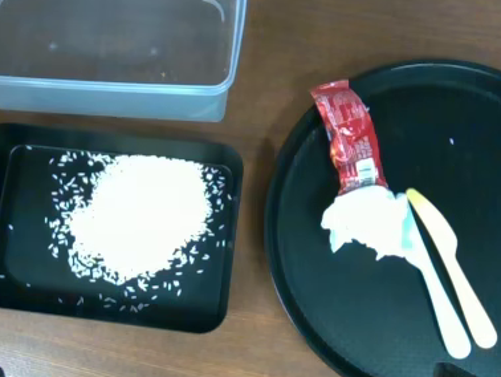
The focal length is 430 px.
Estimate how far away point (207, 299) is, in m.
0.444
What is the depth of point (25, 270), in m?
0.454
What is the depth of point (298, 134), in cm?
44.9
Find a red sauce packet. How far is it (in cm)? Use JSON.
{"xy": [355, 150], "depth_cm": 43.6}
